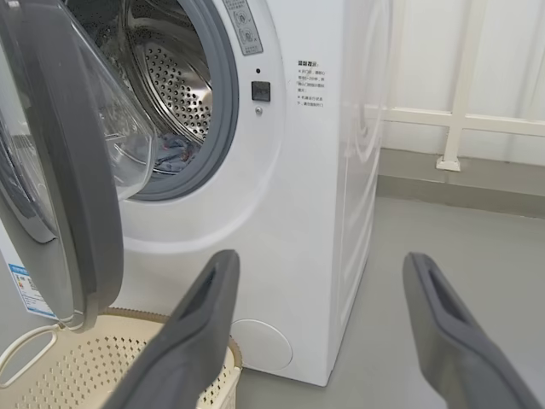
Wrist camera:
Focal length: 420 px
Depth to the spot at pixel (171, 49), please. Tell me briefly.
About 787 mm.
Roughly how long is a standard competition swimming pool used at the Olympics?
An Olympic swimming pool is 50 metres long.
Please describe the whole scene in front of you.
A white washing machine stands on a smooth grey floor with its round door swung open and some bluish fabric inside the metal drum. A cream-coloured basket with small holes sits on the floor beneath the door. Behind the machine to the right, a white railing stands on a low grey ledge.
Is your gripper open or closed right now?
It is open.
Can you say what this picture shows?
It shows a white front-loading washing machine with its door open, a cream basket below it, and my gripper's two grey fingers in front.
